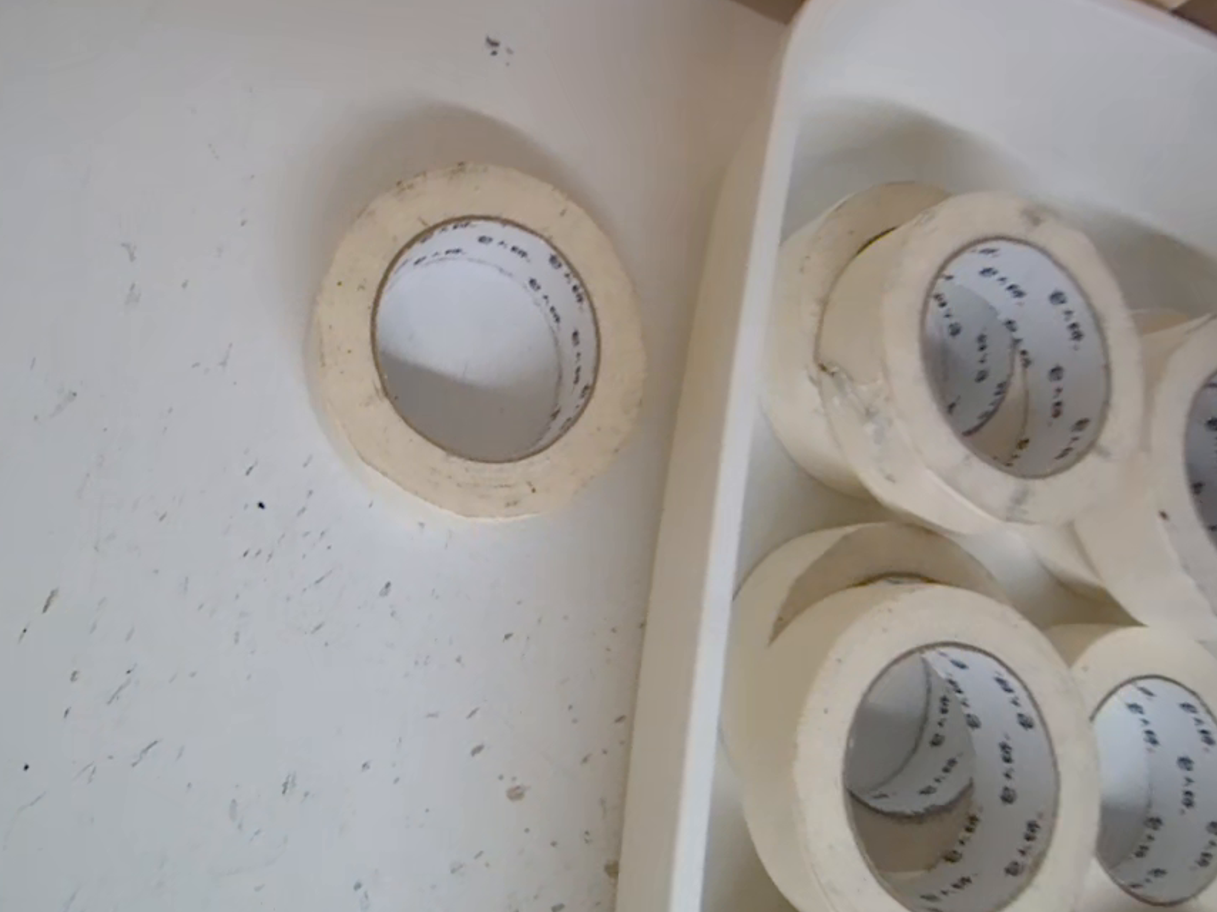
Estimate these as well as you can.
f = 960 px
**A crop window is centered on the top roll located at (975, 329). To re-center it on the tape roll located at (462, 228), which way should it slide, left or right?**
left

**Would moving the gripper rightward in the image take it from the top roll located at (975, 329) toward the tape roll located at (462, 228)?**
no

